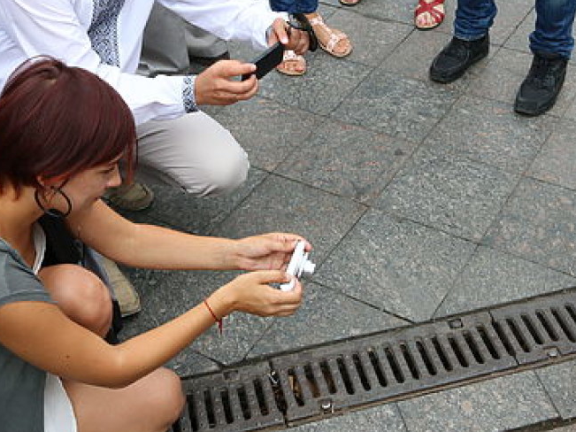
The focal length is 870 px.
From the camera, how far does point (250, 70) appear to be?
8.59 feet

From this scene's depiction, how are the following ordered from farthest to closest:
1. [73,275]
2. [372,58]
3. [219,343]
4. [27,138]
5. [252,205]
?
[372,58]
[252,205]
[219,343]
[73,275]
[27,138]

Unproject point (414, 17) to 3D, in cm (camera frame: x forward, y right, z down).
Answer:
(428, 63, -99)

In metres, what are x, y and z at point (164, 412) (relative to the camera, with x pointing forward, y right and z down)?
(2.37, -0.33, 0.53)

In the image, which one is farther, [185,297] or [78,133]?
[185,297]

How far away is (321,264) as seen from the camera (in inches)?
118

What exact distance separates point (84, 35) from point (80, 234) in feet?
2.16

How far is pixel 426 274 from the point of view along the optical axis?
115 inches

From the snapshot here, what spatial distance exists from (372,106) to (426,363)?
140cm

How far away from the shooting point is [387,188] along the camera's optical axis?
10.8 feet

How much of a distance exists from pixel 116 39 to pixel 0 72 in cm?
38

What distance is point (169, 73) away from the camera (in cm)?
374

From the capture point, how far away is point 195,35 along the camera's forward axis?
4019 mm

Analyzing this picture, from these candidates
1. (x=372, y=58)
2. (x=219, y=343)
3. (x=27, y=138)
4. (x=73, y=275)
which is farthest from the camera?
(x=372, y=58)

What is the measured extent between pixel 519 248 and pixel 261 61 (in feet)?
3.62

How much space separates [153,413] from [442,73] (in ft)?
6.99

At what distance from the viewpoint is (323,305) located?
9.34 feet

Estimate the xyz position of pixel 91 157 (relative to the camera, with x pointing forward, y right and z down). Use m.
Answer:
(1.85, -0.41, -0.12)

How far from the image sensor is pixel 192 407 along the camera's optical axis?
8.47ft

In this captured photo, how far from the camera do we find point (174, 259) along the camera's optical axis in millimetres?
2401

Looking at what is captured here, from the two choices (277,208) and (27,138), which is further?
(277,208)

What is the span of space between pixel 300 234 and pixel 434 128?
32.8 inches

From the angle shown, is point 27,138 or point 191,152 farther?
point 191,152
